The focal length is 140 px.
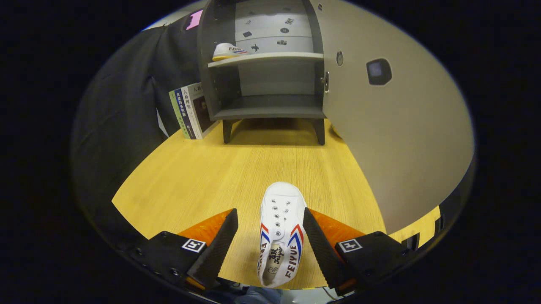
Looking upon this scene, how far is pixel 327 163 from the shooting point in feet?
1.109

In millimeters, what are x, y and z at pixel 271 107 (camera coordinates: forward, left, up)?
(419, 8, 183)

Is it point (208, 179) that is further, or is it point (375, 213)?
point (208, 179)

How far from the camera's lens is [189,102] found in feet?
1.323

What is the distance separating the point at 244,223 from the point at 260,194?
0.079 metres

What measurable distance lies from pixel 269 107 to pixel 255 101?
0.094m

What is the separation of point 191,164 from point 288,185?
31.6 centimetres

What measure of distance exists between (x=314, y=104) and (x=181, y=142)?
1.829 ft

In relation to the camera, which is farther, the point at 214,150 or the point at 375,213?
the point at 214,150

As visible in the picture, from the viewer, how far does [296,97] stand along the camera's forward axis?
487mm

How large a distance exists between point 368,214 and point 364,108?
9.02 inches

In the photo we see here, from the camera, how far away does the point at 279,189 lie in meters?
0.239

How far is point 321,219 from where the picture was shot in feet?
0.375

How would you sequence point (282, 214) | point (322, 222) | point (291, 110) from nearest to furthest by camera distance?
point (322, 222) → point (282, 214) → point (291, 110)

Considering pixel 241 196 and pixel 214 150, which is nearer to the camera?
pixel 241 196

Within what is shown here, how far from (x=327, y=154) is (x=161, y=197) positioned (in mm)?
501

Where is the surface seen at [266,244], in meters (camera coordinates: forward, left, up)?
(0.155, 0.010, -0.136)

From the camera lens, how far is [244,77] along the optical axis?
0.506m

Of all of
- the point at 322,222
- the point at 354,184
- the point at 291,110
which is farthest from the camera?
the point at 291,110

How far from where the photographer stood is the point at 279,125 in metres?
0.519

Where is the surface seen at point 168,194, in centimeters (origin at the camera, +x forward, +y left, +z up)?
(29.3, 29.5, -11.7)

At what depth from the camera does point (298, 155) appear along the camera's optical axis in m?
0.374

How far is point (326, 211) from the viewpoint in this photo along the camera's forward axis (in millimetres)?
236
